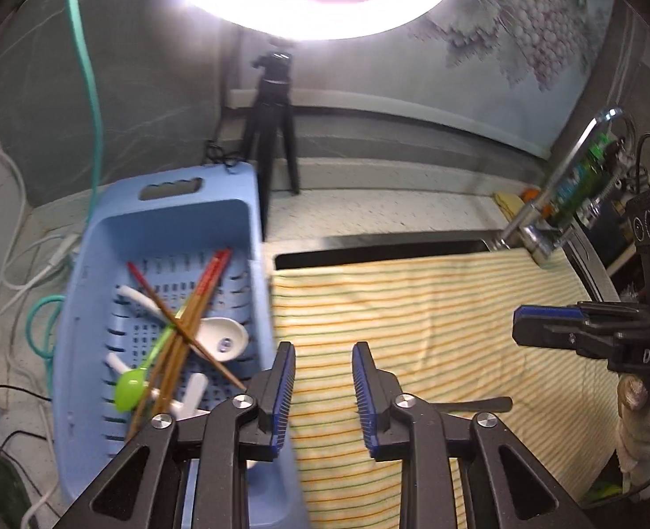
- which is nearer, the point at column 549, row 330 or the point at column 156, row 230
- the point at column 549, row 330
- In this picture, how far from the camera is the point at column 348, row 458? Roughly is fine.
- approximately 168 mm
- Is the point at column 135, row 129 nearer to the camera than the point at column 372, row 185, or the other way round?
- the point at column 135, row 129
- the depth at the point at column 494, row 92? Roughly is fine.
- approximately 360 mm
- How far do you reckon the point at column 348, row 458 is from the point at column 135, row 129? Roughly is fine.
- approximately 414 mm
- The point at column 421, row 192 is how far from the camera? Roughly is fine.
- approximately 447 mm
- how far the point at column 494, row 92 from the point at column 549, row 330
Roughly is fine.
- approximately 479 mm
